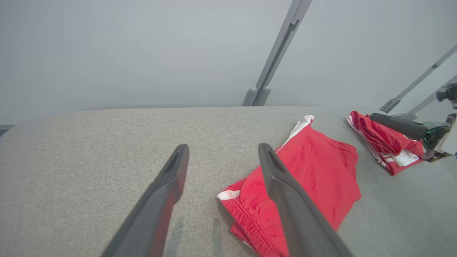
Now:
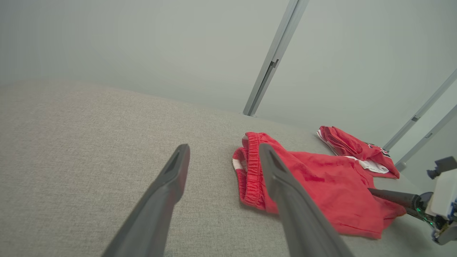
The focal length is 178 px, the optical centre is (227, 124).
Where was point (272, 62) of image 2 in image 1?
[291, 24]
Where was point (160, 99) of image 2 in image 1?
[177, 118]
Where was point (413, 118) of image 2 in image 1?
[433, 66]
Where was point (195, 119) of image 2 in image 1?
[227, 147]
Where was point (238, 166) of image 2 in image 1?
hidden
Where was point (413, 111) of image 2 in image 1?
[434, 58]
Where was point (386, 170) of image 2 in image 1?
[416, 158]
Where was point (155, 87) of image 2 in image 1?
[156, 77]
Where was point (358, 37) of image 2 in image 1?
out of view
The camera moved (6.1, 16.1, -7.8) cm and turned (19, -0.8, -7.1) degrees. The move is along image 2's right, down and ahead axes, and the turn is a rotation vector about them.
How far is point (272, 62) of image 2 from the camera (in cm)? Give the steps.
In image 1: (291, 24)
Lens distortion: small
Corrected for the turn = (291, 24) rotated by (-19, 0.8, 7.1) degrees = (294, 99)
Parallax in y = 99 - 62 = 37 px
Pixels from centre = 99 - 124 = -25 px
Depth = (focal length * move down - pixels from centre * move ahead) / parallax = (178 * 16.1 - (-25) * (-7.8)) / 37 = (2865.8 - 195) / 37 = 2670.8 / 37 = 72.2 cm
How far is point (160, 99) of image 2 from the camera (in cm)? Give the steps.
In image 1: (177, 118)
Lens distortion: small
Corrected for the turn = (177, 118) rotated by (-19, 0.8, 7.1) degrees = (175, 172)
Parallax in y = 172 - 99 = 73 px
Pixels from centre = 172 - 124 = 48 px
Depth = (focal length * move down - pixels from centre * move ahead) / parallax = (178 * 16.1 - 48 * (-7.8)) / 73 = (2865.8 - (-374.4)) / 73 = 3240.2 / 73 = 44.4 cm
